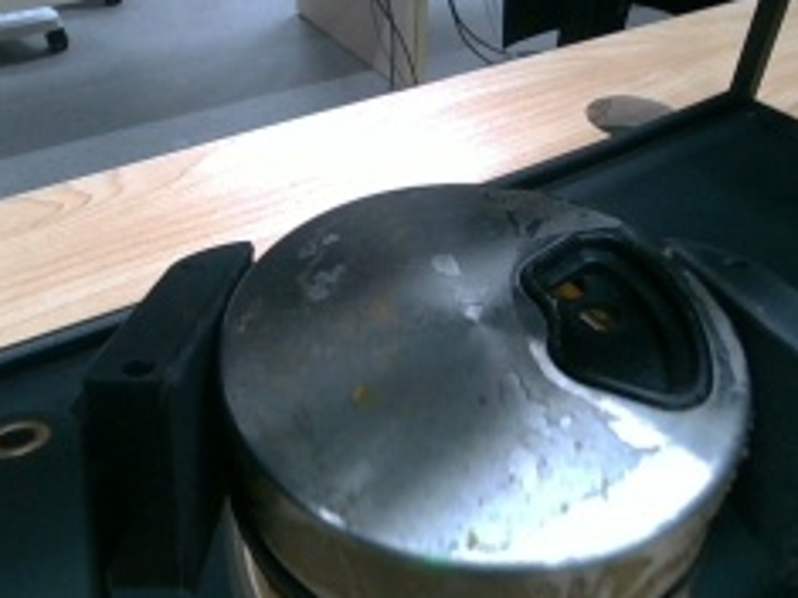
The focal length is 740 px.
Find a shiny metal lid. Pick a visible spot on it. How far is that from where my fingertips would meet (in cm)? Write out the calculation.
Where the fingertips would meet: pixel (447, 294), depth ~ 11.2 cm
Shiny metal lid: pixel (483, 361), depth ~ 7.5 cm
Forward = object depth - fingertip depth = 7.5 - 11.2 = -3.7 cm
Right of the fingertips ~ 0.0 cm
Down from the fingertips ~ 0.5 cm
Total distance = sqrt(forward**2 + right**2 + down**2) = sqrt((-3.7)**2 + 0.0**2 + 0.5**2) = 3.7 cm
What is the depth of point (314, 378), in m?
0.074
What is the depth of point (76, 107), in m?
1.743
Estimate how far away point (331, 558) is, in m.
0.064
